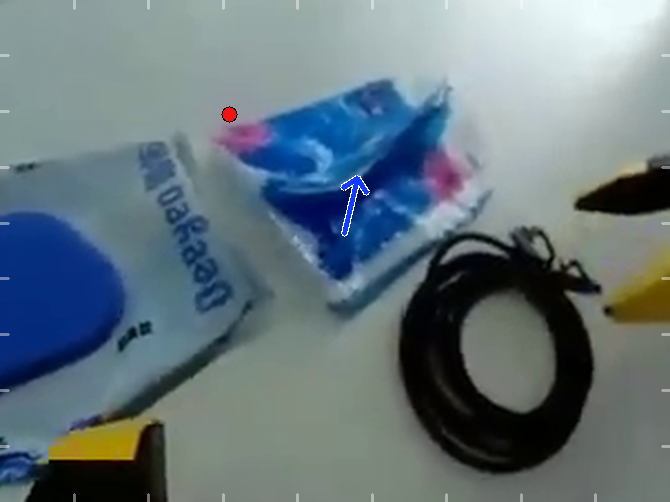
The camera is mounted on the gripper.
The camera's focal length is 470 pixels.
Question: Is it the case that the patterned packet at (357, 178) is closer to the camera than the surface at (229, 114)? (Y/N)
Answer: Y

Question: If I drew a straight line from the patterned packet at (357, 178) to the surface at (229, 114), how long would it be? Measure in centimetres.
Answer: ~9.3 cm

